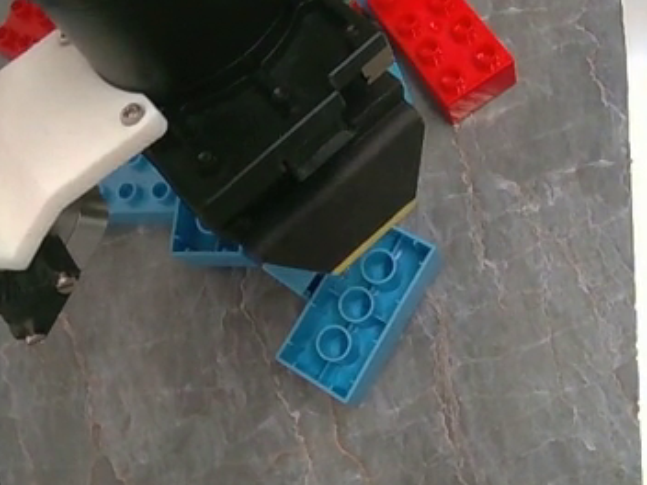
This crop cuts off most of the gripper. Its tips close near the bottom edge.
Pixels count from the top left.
(1) fingertips to the red studs-up brick seen at (442, 41), forward component along the gripper's pointing direction only? Answer in a sentence.
Solution: Depth-wise, along the approach, the red studs-up brick seen at (442, 41) lies in front of the fingers by 22.0 cm.
(2) Could you work out how far sideways the hand needs to shift to line up with the red studs-up brick seen at (442, 41)? Answer in a sentence.
Solution: The arm's lateral step to align the jaws with the red studs-up brick seen at (442, 41) is 3.6 cm to the right.
(3) How far up or down in the gripper frame must the TCP shift to be aligned with the red studs-up brick seen at (442, 41)? Answer in a sentence.
Solution: Measured in the wrist cam image, the red studs-up brick seen at (442, 41)'s vertical distance from the end effector's aim line is 0.9 cm up.
